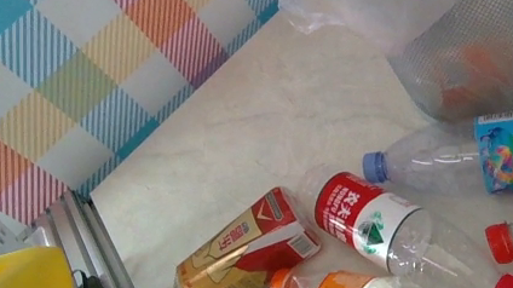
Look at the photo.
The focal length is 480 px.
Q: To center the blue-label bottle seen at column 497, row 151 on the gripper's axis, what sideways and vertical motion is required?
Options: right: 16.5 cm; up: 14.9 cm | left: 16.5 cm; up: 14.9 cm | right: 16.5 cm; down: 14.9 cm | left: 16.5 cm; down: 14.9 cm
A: right: 16.5 cm; down: 14.9 cm
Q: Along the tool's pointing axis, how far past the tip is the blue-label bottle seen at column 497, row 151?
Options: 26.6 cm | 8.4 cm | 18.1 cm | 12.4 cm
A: 26.6 cm
